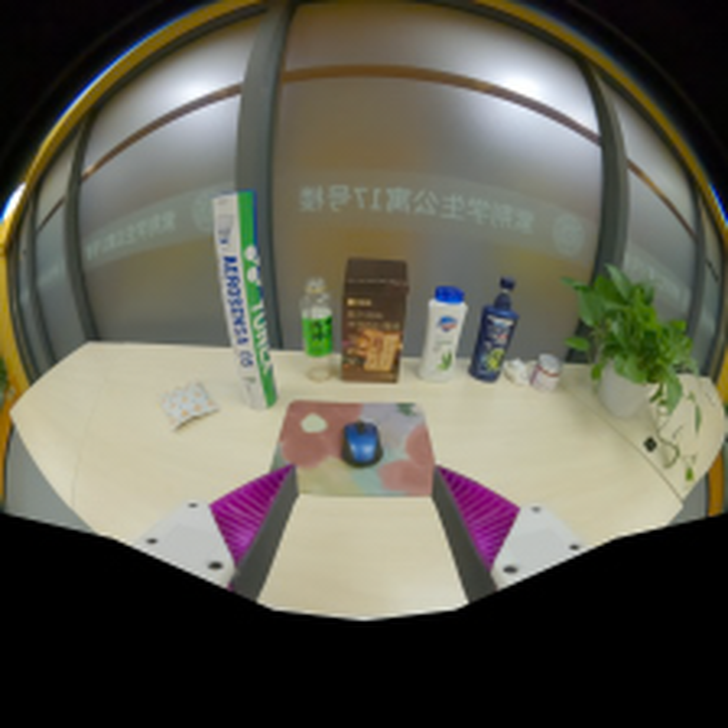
Measured from the camera, the dark blue bottle at pixel column 498, row 323 is 53cm away.
The real width of the brown box at pixel column 375, row 290 is roughly 11cm.
The distance from the camera to the white bottle at pixel column 450, row 310 is 52cm.
